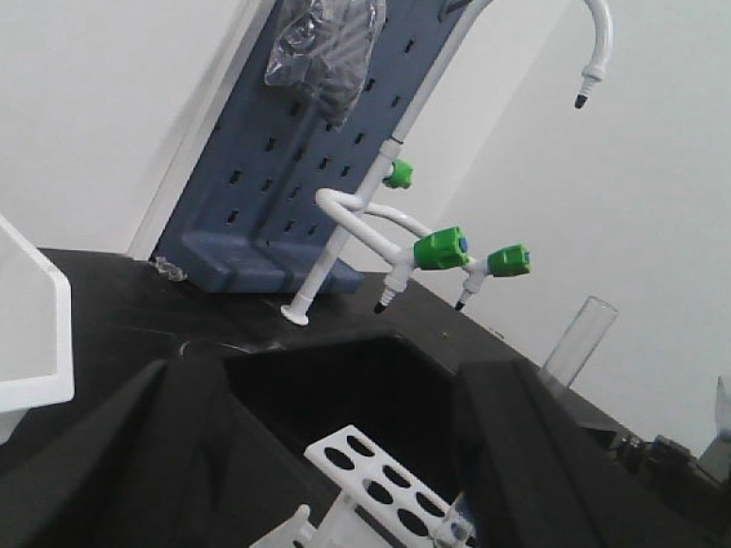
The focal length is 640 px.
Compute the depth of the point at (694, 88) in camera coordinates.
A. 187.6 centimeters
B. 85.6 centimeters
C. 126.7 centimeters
C
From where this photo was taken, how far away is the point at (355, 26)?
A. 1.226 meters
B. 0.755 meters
B
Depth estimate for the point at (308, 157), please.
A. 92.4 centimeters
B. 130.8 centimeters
A
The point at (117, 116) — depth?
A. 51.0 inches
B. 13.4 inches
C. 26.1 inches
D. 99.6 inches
C
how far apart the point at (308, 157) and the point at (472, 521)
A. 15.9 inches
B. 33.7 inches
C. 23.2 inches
B
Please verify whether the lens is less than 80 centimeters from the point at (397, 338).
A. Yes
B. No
B
